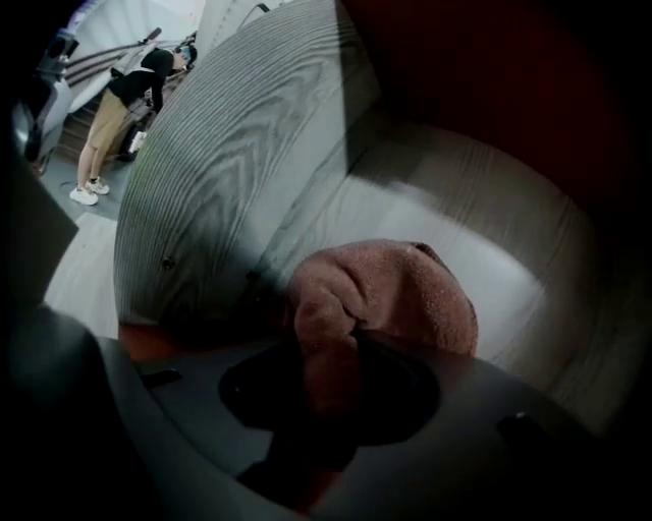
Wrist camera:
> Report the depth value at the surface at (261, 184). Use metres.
0.090
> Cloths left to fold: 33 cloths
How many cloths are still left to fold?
There are 33 cloths left to fold.
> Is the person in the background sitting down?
No, the person is standing and leaning forward.
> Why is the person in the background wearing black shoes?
The person's shoes are actually white, not black.
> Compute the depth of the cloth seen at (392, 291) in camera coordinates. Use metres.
0.094
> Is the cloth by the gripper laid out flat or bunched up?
Bunched up
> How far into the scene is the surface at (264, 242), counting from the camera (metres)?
0.120
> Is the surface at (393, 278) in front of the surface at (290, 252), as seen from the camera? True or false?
True.
